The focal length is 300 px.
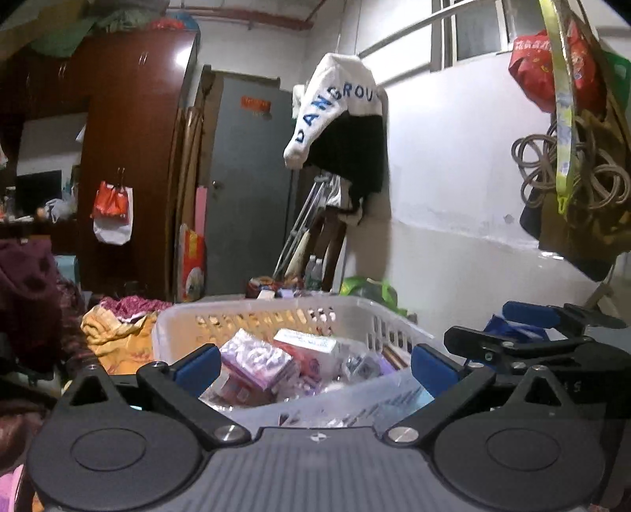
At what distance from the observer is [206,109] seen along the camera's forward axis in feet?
7.379

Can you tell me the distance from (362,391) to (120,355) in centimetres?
85.3

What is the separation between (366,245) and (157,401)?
4.705 feet

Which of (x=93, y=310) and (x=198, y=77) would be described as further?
(x=198, y=77)

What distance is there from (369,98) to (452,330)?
142.7 centimetres

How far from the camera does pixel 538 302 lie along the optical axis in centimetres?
62.3

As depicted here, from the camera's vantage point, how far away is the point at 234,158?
2.339m

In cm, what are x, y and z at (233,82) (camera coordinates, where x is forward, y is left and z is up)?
(211.0, 72.6, 175.8)

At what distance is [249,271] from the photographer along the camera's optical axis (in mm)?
2673

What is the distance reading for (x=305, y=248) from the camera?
6.028 ft

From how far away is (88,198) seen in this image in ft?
5.561

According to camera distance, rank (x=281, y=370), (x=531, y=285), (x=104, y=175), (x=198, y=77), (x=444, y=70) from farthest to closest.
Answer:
(x=198, y=77)
(x=104, y=175)
(x=444, y=70)
(x=531, y=285)
(x=281, y=370)

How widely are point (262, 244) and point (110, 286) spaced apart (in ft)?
4.660

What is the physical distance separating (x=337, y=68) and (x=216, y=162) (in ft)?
5.129

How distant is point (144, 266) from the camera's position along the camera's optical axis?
2.017m

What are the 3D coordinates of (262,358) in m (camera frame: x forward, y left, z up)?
(0.273, 0.050, -0.075)

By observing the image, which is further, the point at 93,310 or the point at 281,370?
the point at 93,310

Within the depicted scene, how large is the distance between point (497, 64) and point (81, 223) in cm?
268.4

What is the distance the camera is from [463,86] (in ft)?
2.632

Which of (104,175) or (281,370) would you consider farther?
(104,175)

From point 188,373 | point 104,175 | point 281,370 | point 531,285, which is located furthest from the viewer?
point 104,175

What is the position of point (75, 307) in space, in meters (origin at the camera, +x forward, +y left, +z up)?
(0.708, 0.771, -0.089)

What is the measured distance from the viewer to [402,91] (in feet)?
3.700
